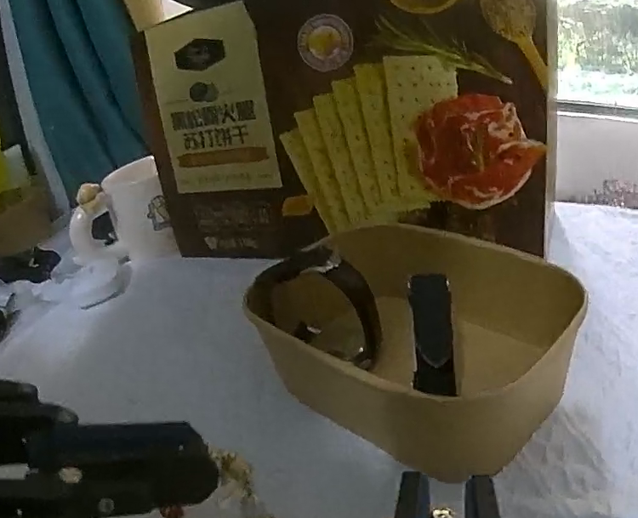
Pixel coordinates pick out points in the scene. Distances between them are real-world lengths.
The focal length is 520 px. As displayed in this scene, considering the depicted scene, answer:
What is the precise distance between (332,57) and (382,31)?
0.039 metres

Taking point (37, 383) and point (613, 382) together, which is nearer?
point (613, 382)

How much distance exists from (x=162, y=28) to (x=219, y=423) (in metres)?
0.301

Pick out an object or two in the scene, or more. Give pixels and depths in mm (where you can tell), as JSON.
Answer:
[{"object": "black band", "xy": [431, 334]}, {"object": "brown watch band", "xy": [342, 309]}, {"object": "big brown cracker box", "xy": [350, 113], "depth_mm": 349}, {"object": "white mug", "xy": [138, 207], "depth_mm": 478}]

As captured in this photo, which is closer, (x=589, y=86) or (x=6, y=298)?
(x=6, y=298)

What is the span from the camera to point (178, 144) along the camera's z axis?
427mm

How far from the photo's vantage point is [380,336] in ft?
0.912

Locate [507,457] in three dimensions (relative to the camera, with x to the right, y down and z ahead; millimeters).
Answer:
(79, 84, 201)

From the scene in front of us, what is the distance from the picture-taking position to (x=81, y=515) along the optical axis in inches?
4.42

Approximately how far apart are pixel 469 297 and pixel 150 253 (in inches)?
12.93

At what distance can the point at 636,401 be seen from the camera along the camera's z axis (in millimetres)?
215

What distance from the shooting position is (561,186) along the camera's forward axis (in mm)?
1770

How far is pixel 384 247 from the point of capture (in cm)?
32.6

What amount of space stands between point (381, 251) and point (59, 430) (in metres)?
0.230

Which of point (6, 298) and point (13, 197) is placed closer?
point (6, 298)

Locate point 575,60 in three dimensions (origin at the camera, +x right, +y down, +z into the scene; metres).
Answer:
(0.929, -0.810, 1.745)

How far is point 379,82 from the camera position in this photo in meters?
0.331

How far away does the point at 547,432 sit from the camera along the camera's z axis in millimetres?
215
